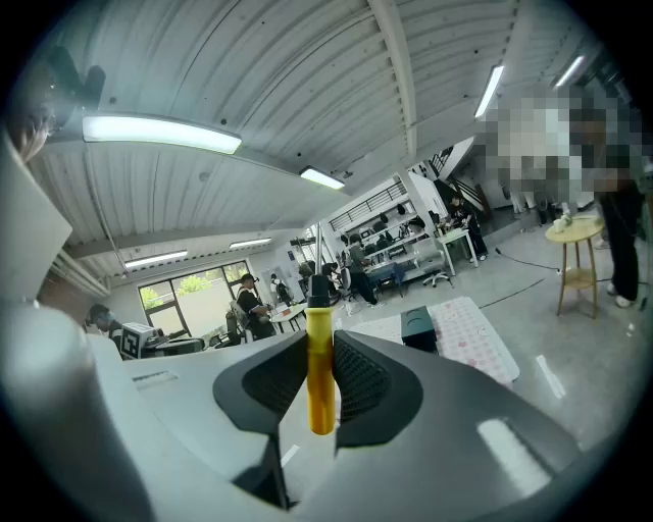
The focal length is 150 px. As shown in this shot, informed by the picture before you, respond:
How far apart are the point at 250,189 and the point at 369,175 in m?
2.92

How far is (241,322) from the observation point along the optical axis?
6.569ft

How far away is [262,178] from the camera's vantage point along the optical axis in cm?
216.2

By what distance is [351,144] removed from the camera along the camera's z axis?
2.15m

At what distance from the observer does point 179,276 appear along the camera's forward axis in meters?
3.71

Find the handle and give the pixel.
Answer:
(322, 377)

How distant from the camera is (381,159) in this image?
295.7 cm

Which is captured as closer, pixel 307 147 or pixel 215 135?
pixel 215 135

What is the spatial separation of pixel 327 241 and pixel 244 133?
461.5 centimetres

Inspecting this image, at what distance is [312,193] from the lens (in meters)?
3.39

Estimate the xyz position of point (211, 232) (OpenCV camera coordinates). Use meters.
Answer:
(-2.206, -0.522, 2.676)

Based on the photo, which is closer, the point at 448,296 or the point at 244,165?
the point at 244,165

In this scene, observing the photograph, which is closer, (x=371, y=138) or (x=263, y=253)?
(x=371, y=138)

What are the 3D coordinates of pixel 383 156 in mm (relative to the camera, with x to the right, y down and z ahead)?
(1291, -2211, 2856)

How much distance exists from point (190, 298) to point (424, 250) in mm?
6366

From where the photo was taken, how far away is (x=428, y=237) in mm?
3046

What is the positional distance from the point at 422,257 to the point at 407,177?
1.96 meters

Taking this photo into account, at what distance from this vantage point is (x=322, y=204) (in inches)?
172.19
